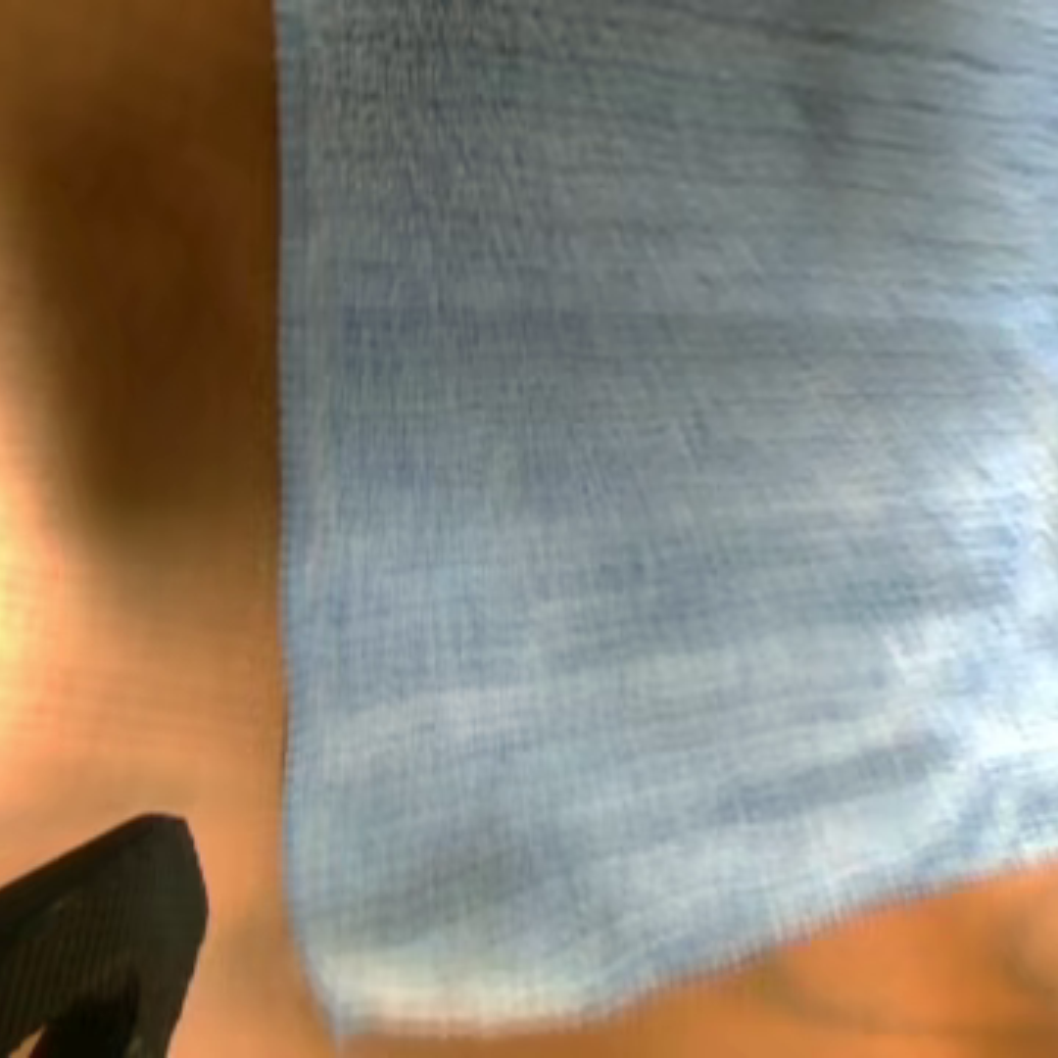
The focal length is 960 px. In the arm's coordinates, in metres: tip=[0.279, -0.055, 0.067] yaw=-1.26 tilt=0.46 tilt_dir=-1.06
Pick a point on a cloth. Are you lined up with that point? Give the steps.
Cloth: pixel (874, 333)
Spot straight below the gripper: (421, 577)
Error right in the picture ≈ 0.089 m
Error up in the picture ≈ 0.036 m
Picture right, in the arm's axes = (cos(yaw), sin(yaw)) = (cos(-1.26), sin(-1.26)) = (0.306, -0.952)
Picture up, in the arm's axes = (-sin(yaw), cos(yaw)) = (0.952, 0.306)
Move = error right × picture right + error up × picture up = 0.089 × (0.306, -0.952) + 0.036 × (0.952, 0.306) = (0.062, -0.074) m
New position = tip + move = (0.279, -0.055) + (0.062, -0.074) = (0.341, -0.129) m
Distance to move = √(0.062² + (-0.074)²) = 0.097 m
Lined up (within 0.02 m)? 0.097 ≥ 0.02, so no
